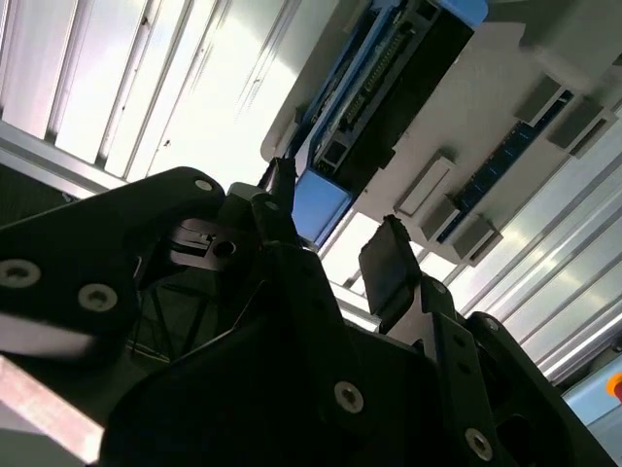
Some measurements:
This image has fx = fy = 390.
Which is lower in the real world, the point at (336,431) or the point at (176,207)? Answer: point at (176,207)
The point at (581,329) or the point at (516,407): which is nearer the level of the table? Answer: point at (581,329)
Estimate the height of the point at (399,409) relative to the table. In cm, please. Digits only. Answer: 24.9
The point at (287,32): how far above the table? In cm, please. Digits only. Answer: 0.0
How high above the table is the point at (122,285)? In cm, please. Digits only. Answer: 24.4
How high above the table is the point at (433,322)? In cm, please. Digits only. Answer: 22.4
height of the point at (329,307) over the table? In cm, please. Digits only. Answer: 23.5
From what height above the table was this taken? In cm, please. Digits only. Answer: 29.7
